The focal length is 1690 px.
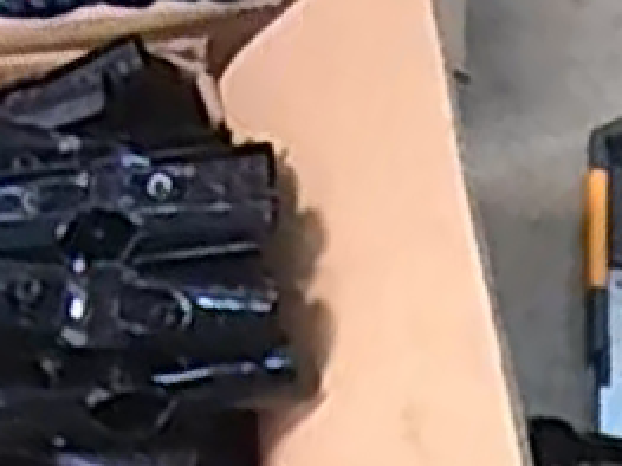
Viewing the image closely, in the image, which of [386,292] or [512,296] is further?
[512,296]

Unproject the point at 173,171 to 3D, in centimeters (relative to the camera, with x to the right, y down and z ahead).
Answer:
(-5.6, -2.5, 68.4)

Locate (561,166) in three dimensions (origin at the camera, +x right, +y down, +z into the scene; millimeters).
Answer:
(131, -35, 888)

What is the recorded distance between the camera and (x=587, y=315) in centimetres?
85.0

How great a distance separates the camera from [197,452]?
2.079ft

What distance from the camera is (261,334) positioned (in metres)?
0.643

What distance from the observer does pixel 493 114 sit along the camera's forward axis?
0.907m

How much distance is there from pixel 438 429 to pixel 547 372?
0.823 ft

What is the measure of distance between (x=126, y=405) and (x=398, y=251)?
0.117 meters

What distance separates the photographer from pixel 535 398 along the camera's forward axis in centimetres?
82.6

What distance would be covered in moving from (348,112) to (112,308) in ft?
0.401

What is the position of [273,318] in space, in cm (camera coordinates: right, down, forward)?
(-1.5, 3.3, 65.7)

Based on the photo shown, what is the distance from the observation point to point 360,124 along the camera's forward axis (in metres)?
0.659

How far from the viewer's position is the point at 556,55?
0.926m

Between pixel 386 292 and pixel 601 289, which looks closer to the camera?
pixel 386 292

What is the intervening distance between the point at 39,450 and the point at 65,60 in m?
0.201

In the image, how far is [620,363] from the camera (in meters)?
0.832

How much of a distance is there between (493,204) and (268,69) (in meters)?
0.198

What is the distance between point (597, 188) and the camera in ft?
2.862

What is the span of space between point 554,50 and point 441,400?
0.375m
